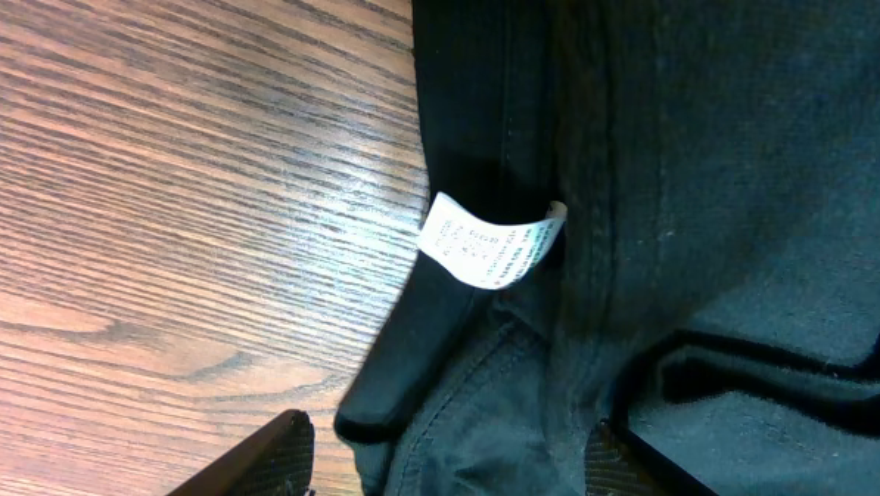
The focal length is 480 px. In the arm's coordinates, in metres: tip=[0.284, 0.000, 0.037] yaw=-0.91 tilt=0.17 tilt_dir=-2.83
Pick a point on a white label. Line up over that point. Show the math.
White label: at (488, 253)
Going straight down, the gripper lands at: (459, 298)
Offset right in the image ≈ 0.007 m
Offset up in the image ≈ 0.021 m
Image right, in the arm's axes = (cos(yaw), sin(yaw)) = (cos(-0.91), sin(-0.91)) = (0.614, -0.790)
Image up, in the arm's axes = (-sin(yaw), cos(yaw)) = (0.790, 0.614)
Move = offset right × image right + offset up × image up = 0.007 × (0.614, -0.790) + 0.021 × (0.790, 0.614) = (0.021, 0.007) m
Goal = tip + move = (0.284, 0.000) + (0.021, 0.007) = (0.305, 0.007) m
Distance to move = √(0.021² + 0.007²) = 0.022 m
Lined up to begin with (within 0.02 m)? 0.022 ≥ 0.02, so no
